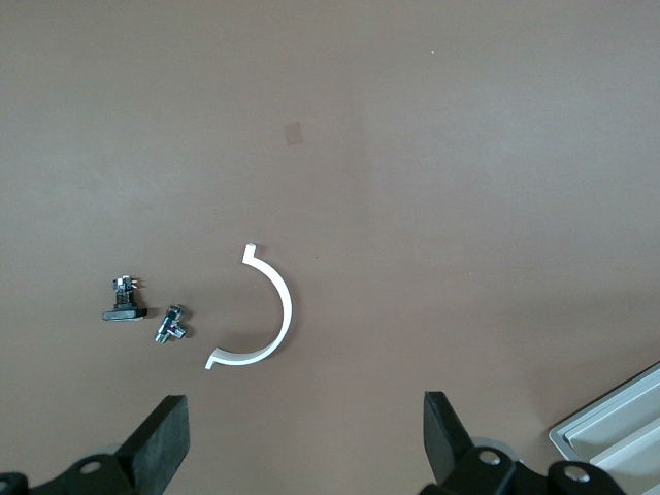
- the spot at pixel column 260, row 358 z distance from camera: 58.0 cm
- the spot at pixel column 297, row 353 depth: 59.1 cm
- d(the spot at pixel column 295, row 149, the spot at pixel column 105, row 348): 42.0 cm
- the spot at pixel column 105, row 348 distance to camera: 61.1 cm
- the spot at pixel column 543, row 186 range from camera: 53.8 cm
